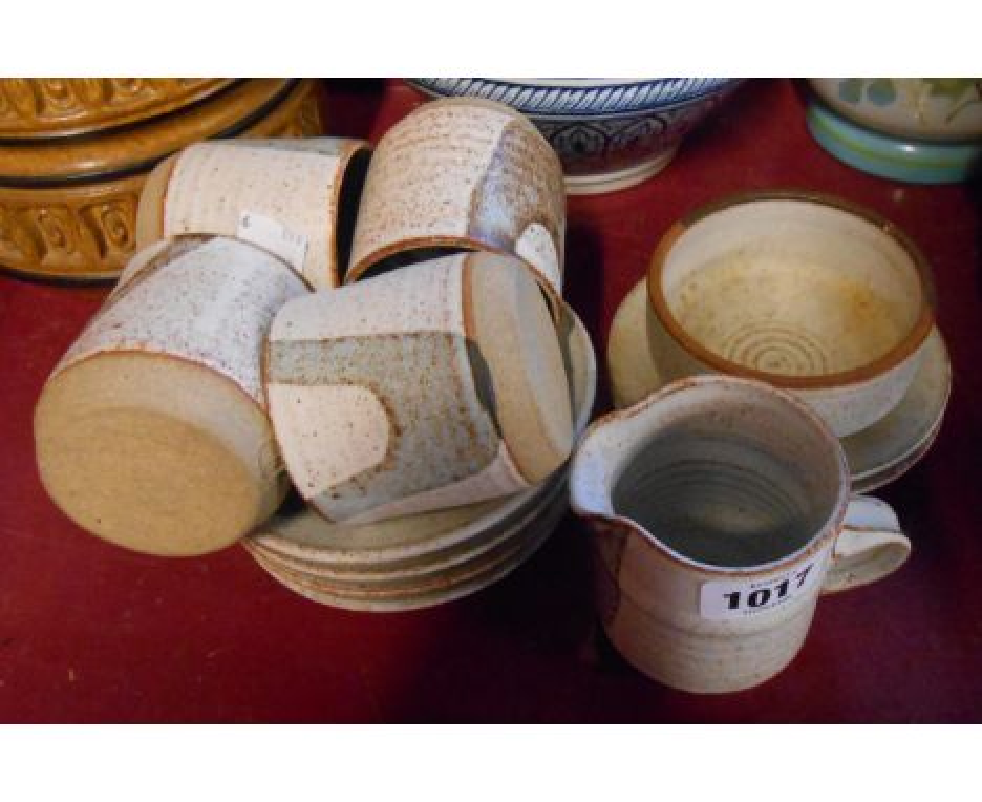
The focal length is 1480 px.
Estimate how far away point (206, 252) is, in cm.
62.0
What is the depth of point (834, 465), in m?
0.555
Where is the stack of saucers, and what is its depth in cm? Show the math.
Location: (427, 538)
Endpoints: (301, 593), (590, 408)
Size in pixels = √((590 - 301)² + (593 - 408)²) = 343 px
True size ≈ 14.2 cm
Distance = focal length · true size / size in pixels = 1480 · 14.2 / 343 = 61.3 cm
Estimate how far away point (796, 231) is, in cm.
71.2
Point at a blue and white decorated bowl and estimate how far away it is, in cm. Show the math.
Location: (599, 120)
Endpoints: (410, 82), (695, 124)
Size in pixels = √((695 - 410)² + (124 - 82)²) = 288 px
True size ≈ 14.6 cm
Distance = focal length · true size / size in pixels = 1480 · 14.6 / 288 = 75.0 cm
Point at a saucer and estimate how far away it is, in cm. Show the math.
Location: (859, 448)
Endpoints: (607, 347), (934, 431)
Size in pixels = √((934 - 607)² + (431 - 347)²) = 338 px
True size ≈ 14.9 cm
Distance = focal length · true size / size in pixels = 1480 · 14.9 / 338 = 65.2 cm
